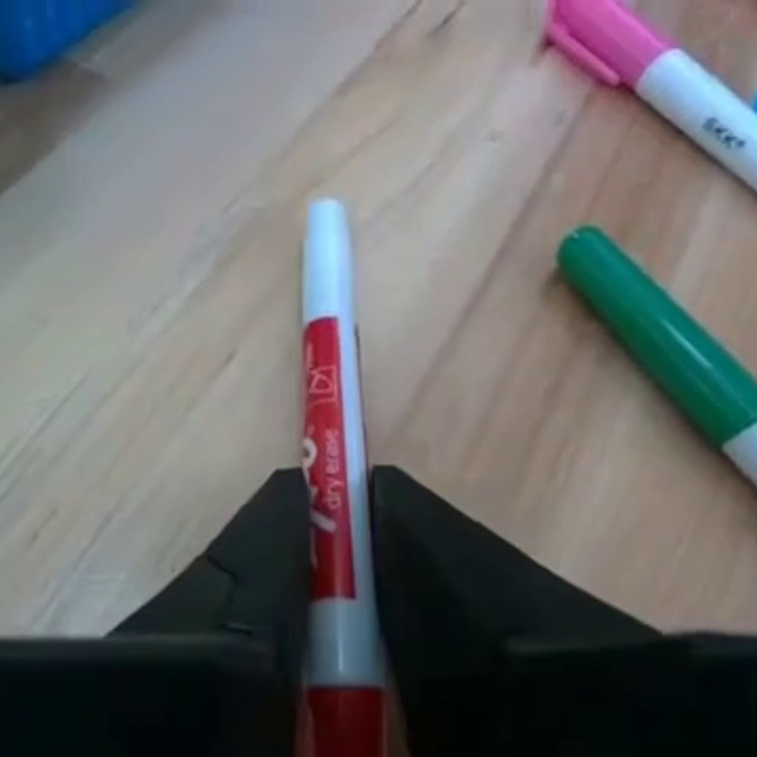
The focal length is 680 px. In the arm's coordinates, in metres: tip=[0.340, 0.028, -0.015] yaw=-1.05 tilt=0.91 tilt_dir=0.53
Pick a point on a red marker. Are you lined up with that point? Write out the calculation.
Red marker: pixel (326, 360)
Spot straight below the gripper: (342, 503)
Error right in the image ≈ -0.002 m
Error up in the image ≈ 0.023 m
Image right, in the arm's axes = (cos(yaw), sin(yaw)) = (cos(-1.05), sin(-1.05)) = (0.498, -0.867)
Image up, in the arm's axes = (-sin(yaw), cos(yaw)) = (0.867, 0.498)
Move = error right × image right + error up × image up = -0.002 × (0.498, -0.867) + 0.023 × (0.867, 0.498) = (0.019, 0.013) m
Target = tip + move = (0.340, 0.028) + (0.019, 0.013) = (0.359, 0.041) m
Length of the move = √(0.019² + 0.013²) = 0.023 m
Lined up (within 0.02 m)? 0.023 ≥ 0.02, so no
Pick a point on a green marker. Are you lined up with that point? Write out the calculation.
Green marker: pixel (741, 421)
Spot straight below the gripper: (342, 503)
Error right in the image ≈ 0.065 m
Error up in the image ≈ 0.010 m
Image right, in the arm's axes = (cos(yaw), sin(yaw)) = (cos(-1.05), sin(-1.05)) = (0.498, -0.867)
Image up, in the arm's axes = (-sin(yaw), cos(yaw)) = (0.867, 0.498)
Move = error right × image right + error up × image up = 0.065 × (0.498, -0.867) + 0.010 × (0.867, 0.498) = (0.041, -0.051) m
Target = tip + move = (0.340, 0.028) + (0.041, -0.051) = (0.381, -0.023) m
Length of the move = √(0.041² + (-0.051)²) = 0.065 m
Lined up (within 0.02 m)? 0.065 ≥ 0.02, so no
